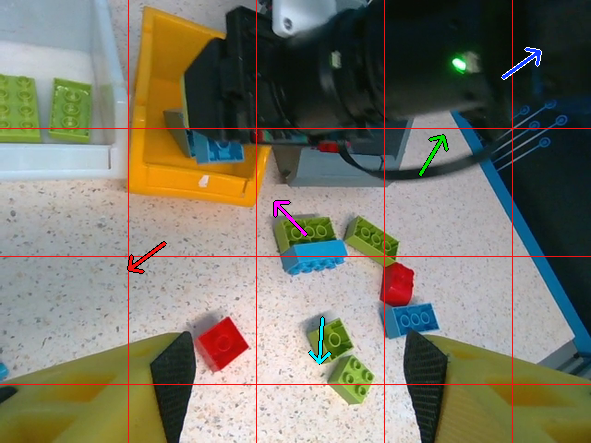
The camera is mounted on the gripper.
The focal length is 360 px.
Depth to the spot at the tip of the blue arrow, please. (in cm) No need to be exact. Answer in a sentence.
Along the camera's viewing axis, the spot at the tip of the blue arrow is 12 centimetres out.
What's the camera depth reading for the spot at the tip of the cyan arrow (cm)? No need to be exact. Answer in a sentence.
In camera coordinates, the spot at the tip of the cyan arrow has a depth of 35 centimetres.
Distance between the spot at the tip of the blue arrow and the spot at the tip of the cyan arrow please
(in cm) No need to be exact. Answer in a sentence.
As the crow flies, the spot at the tip of the blue arrow to the spot at the tip of the cyan arrow is 31 centimetres.
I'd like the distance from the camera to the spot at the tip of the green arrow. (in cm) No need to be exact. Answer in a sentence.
The spot at the tip of the green arrow sits 66 centimetres from the camera.
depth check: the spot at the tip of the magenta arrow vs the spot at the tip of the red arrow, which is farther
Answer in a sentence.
In terms of distance to the camera, between the spot at the tip of the magenta arrow and the spot at the tip of the red arrow the larger belongs to the spot at the tip of the magenta arrow.
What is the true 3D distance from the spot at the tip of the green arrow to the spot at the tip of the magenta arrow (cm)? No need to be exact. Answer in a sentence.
Going straight from the spot at the tip of the green arrow to the spot at the tip of the magenta arrow covers 41 centimetres.
